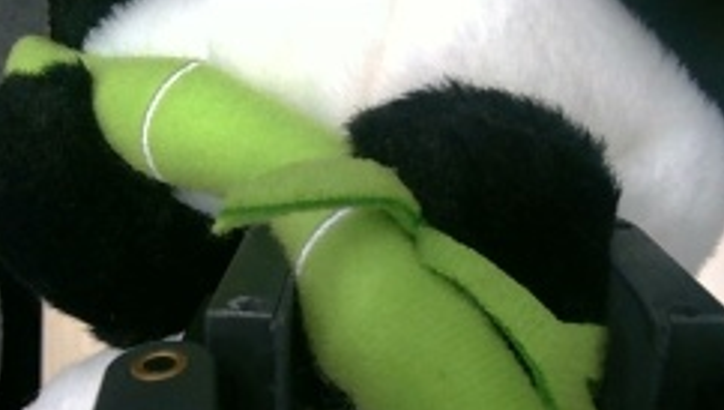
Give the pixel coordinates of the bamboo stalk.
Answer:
(414,342)

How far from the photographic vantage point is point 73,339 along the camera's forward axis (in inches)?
14.69

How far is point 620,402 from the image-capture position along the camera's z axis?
0.074 m

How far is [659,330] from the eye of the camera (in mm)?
67

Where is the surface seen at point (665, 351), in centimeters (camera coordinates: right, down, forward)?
(3.2, 1.5, 6.7)

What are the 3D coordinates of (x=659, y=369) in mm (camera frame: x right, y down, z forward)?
(31, 17, 68)

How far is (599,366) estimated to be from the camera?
78 mm

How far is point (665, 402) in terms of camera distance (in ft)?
0.225

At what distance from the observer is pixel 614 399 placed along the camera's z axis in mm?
76

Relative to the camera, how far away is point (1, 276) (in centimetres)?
47.4

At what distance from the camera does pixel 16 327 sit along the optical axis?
471mm
